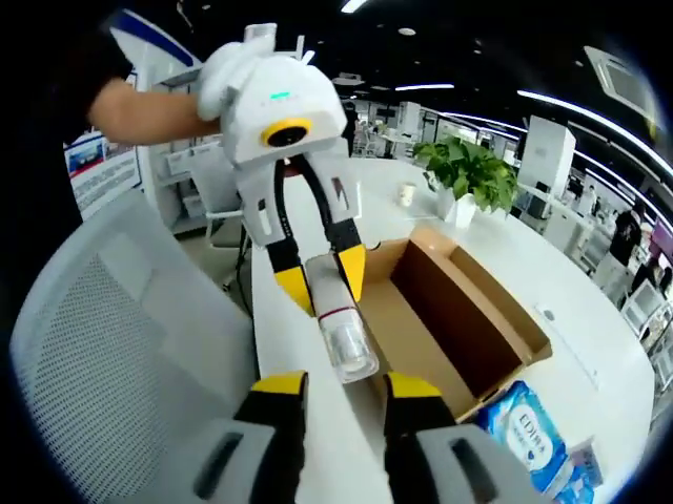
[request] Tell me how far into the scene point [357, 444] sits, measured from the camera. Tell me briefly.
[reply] Seen from the camera, point [357, 444] lies at a depth of 19.6cm.
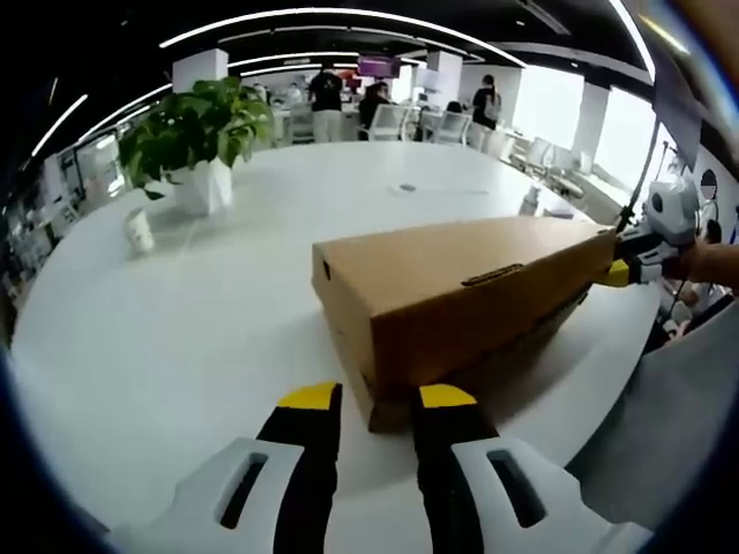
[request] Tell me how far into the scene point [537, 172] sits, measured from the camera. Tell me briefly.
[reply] Seen from the camera, point [537, 172] lies at a depth of 326.1cm.
